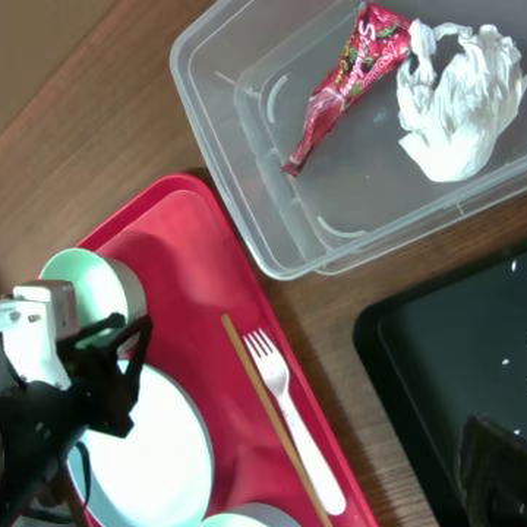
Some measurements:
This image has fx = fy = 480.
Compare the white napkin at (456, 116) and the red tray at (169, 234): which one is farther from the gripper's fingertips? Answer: The red tray.
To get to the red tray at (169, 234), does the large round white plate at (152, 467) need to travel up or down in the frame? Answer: Up.
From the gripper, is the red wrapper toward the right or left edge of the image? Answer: Right.
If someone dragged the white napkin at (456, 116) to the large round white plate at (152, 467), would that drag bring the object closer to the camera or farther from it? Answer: Farther.
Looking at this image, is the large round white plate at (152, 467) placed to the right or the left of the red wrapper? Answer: Left.
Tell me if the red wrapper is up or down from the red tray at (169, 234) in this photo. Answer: Up.
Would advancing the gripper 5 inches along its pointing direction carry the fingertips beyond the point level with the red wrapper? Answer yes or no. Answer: No.
